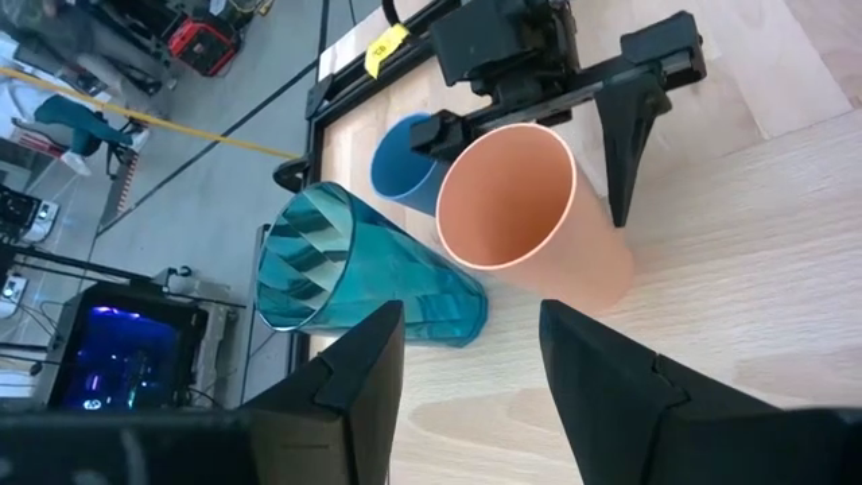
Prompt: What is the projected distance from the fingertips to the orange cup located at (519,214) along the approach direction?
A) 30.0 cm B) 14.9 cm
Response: B)

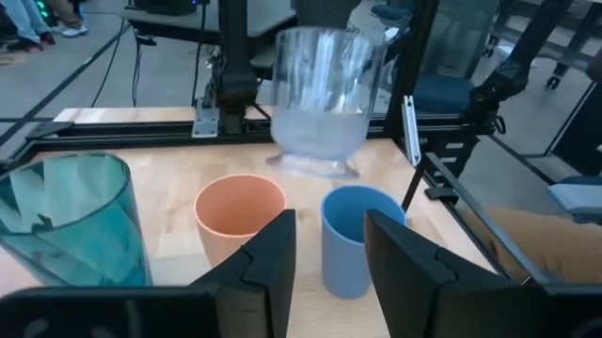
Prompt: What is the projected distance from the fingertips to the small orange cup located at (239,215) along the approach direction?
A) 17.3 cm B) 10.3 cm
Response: A)

